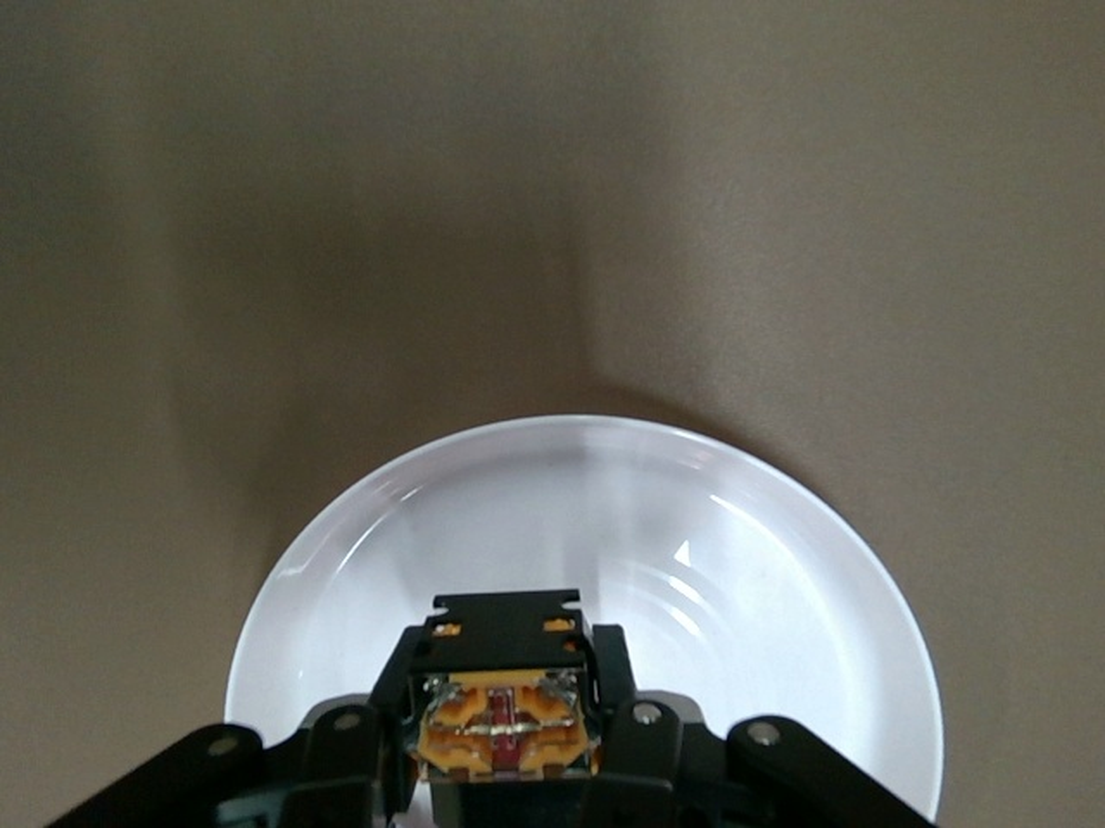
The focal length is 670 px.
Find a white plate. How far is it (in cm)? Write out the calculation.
Pixel: (753, 604)
Edges: (280, 562), (918, 633)
Apparent size = sqrt((918 - 280)**2 + (633 - 562)**2) = 642 px
Real size ~ 16.2 cm
Depth = focal length * real size / apparent size = 670 * 16.2 / 642 = 16.9 cm
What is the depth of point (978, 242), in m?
0.166
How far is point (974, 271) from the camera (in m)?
0.167
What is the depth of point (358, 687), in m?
0.187
